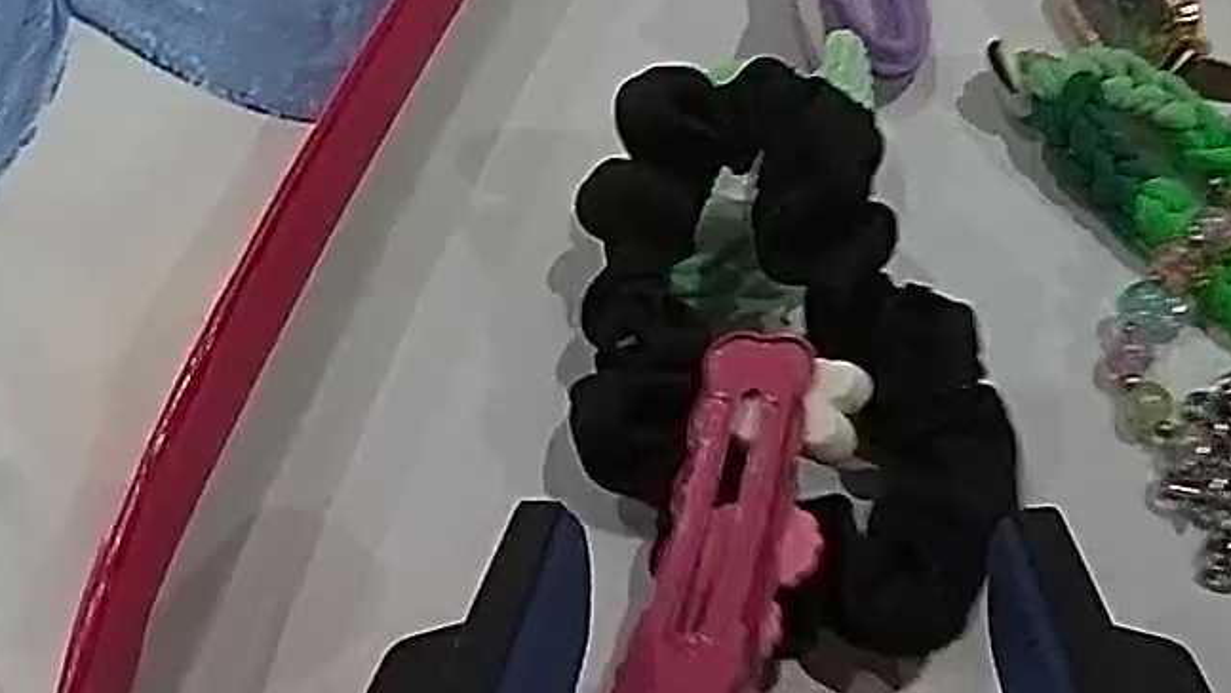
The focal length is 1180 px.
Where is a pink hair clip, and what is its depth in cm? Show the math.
Position in the image: (720, 570)
Opposite edges: (661, 541), (805, 582)
Apparent size = sqrt((805 - 661)^2 + (582 - 541)^2) = 150 px
Real size ≈ 1.8 cm
Distance from the camera = focal length * real size / apparent size = 1180 * 1.8 / 150 = 14.2 cm
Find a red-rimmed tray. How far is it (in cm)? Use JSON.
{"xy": [282, 227], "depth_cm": 15.2}
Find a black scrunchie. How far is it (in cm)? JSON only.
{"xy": [824, 322], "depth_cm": 15.6}
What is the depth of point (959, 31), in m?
0.227
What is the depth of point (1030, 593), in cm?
10.3
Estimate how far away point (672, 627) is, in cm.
13.1
